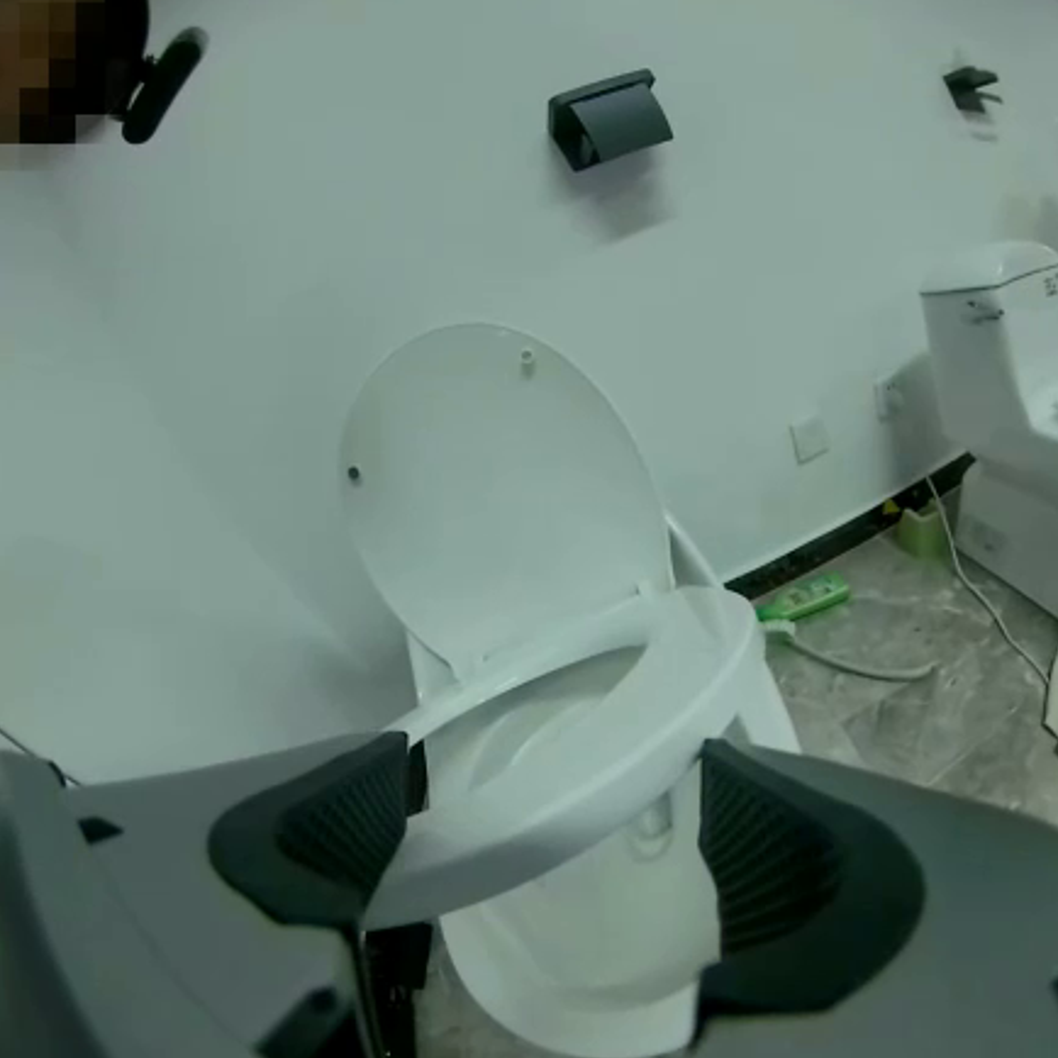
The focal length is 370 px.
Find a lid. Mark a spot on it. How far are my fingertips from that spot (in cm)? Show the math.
Where the fingertips would meet: at (537, 733), depth ~ 10.7 cm
Lid: at (503, 508), depth ~ 42.5 cm
Forward = object depth - fingertip depth = 42.5 - 10.7 = 31.8 cm
Right of the fingertips ~ -5.9 cm
Down from the fingertips ~ -11.5 cm
Straight-line distance = sqrt(forward**2 + right**2 + down**2) = sqrt(31.8**2 + (-5.9)**2 + (-11.5)**2) = 34.3 cm
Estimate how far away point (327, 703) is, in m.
0.813
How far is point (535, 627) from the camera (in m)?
0.469
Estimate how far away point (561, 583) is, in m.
0.450
